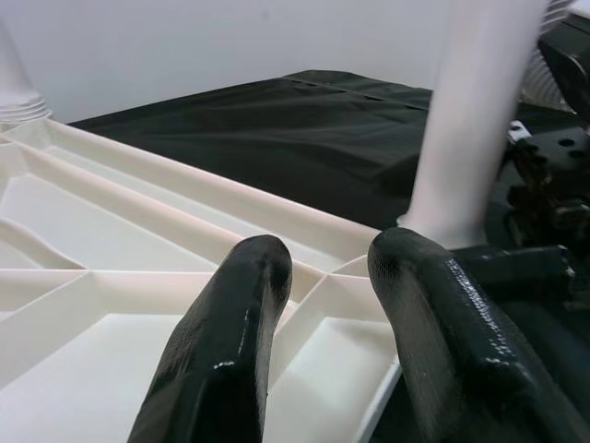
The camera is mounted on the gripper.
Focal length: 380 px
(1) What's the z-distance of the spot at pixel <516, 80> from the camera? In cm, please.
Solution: 16.8 centimeters.
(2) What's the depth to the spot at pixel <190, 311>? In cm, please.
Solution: 6.8 centimeters.
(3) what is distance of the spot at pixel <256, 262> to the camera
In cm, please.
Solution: 7.7 centimeters.
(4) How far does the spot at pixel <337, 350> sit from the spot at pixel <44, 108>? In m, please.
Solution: 0.406 meters.
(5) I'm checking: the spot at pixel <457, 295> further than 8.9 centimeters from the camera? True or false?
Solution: False.
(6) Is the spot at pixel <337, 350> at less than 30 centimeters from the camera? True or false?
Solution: True.
